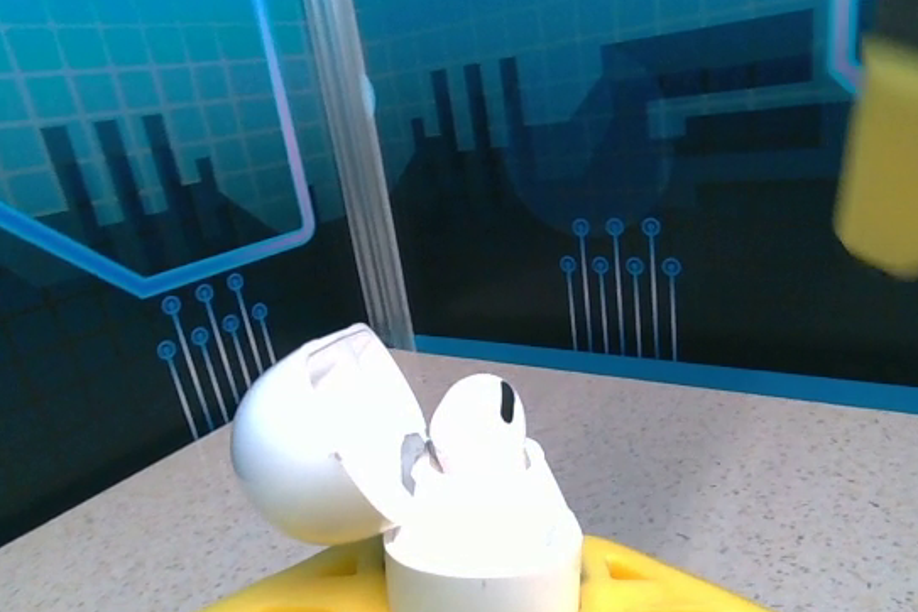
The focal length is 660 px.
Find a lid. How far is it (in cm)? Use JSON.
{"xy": [328, 428], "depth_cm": 6.2}
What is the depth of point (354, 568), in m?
0.07
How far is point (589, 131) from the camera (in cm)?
62.3
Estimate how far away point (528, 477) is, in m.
0.07
